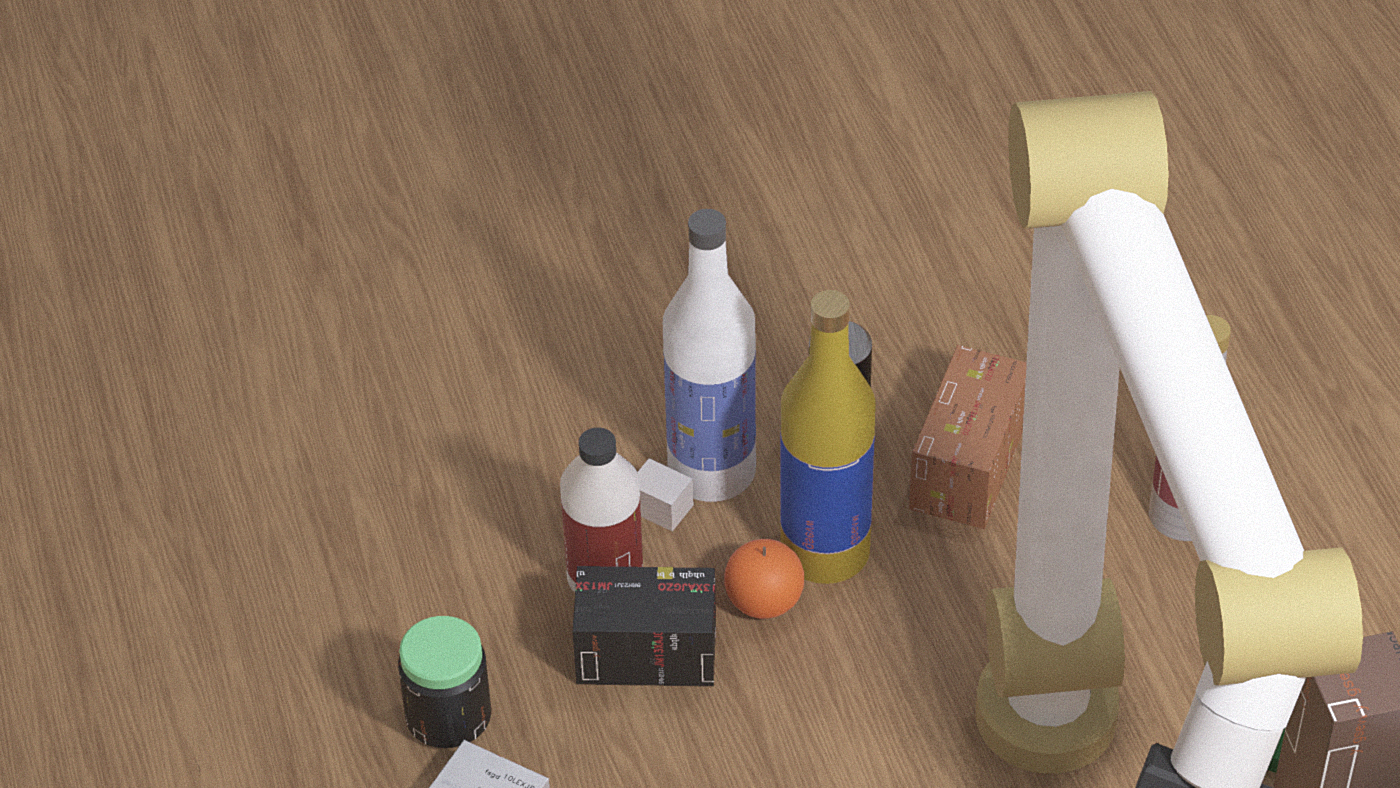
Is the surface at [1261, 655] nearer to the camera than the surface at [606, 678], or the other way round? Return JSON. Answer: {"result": "surface at [1261, 655]"}
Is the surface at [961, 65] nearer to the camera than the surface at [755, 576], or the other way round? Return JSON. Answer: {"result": "surface at [755, 576]"}
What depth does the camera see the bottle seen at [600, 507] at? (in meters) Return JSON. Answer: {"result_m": 2.63}
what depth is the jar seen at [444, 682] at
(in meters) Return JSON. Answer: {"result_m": 2.55}
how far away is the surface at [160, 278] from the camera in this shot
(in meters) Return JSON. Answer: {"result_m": 2.98}
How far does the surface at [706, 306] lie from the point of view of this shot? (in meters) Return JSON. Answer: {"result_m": 2.63}
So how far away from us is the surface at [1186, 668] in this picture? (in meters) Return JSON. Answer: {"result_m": 2.66}
